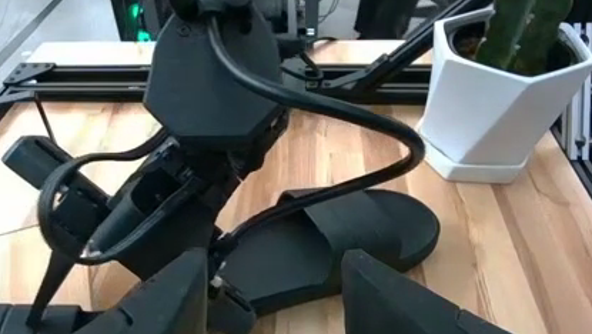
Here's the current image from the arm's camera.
> Give me the depth of the spot at (390, 84). Report lengths in cm. Roughly is fine. Digits only.
65
> The spot at (72, 39) is how far from the camera (cm)? Roughly is fine. Digits only.
273
> Can you tell how much farther the camera is from the spot at (451, 86) than from the spot at (146, 214) (cm)? Roughly is fine. Digits only.
22
> Which is closer to where the photo was taken from, the spot at (179, 190) or the spot at (418, 330)?
spot at (418, 330)
> Tell me how far into the scene the spot at (518, 137) sits, measured from the camera. Report lengths in cm. Roughly is fine. Digits only.
49
